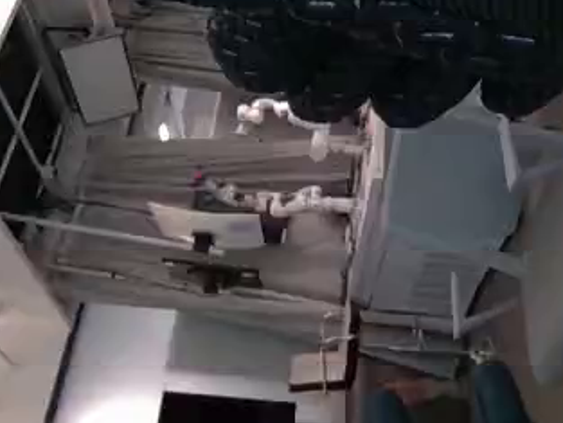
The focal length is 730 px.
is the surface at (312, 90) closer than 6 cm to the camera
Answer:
No.
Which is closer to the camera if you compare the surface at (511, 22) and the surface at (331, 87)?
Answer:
surface at (511, 22)
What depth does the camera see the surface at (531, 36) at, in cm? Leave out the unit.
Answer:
6.7
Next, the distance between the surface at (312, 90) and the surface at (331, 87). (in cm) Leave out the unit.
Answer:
0.4
